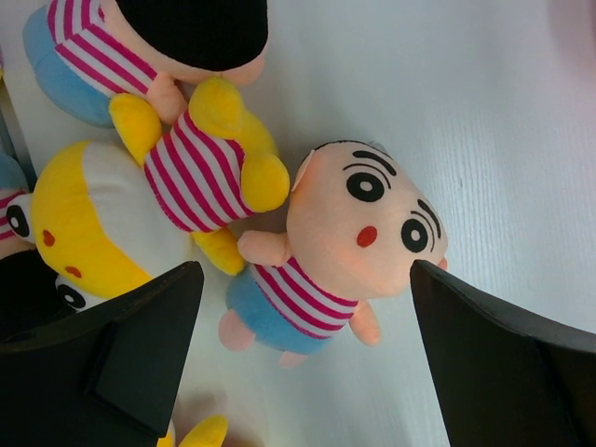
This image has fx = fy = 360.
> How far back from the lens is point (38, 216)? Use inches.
Its depth is about 9.1 in.
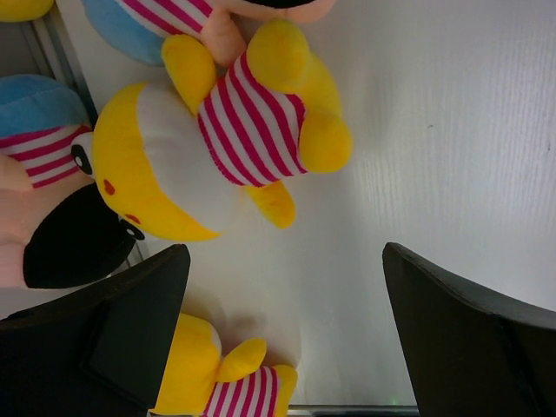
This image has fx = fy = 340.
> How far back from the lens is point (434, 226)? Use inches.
Its depth is about 11.1 in.
